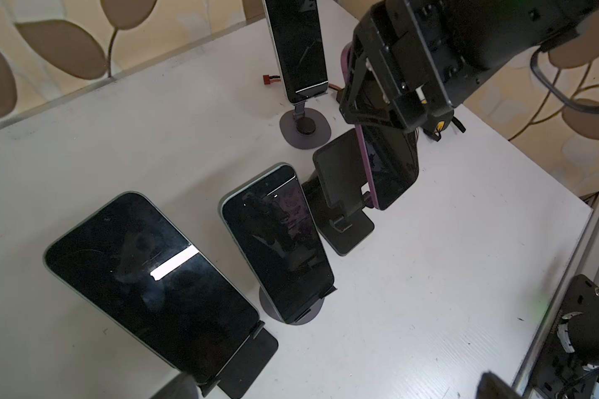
To approach the purple phone near x=391, y=171, should a gripper at the image's centre head left or right in the picture?
right
Relative to the gripper, which way, left or right in the camera view, is the purple phone near x=391, y=171's sideways misalignment?
right
